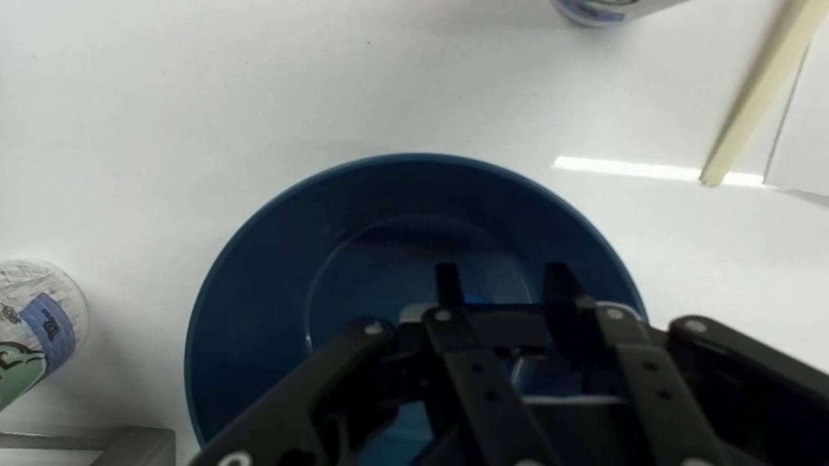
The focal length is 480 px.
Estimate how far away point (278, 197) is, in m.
0.16
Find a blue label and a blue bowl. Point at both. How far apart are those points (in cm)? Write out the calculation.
Blue label: at (41, 314), depth ≈ 21.4 cm
Blue bowl: at (329, 259), depth ≈ 23.0 cm
Gap across the image ≈ 12.9 cm
Depth gap = 23.0 - 21.4 = 1.6 cm
Straight-line distance = √(gap across the image² + depth gap²) = √(12.9² + 1.6²) = 13.0 cm
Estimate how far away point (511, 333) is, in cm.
14.9
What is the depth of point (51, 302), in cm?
22.3
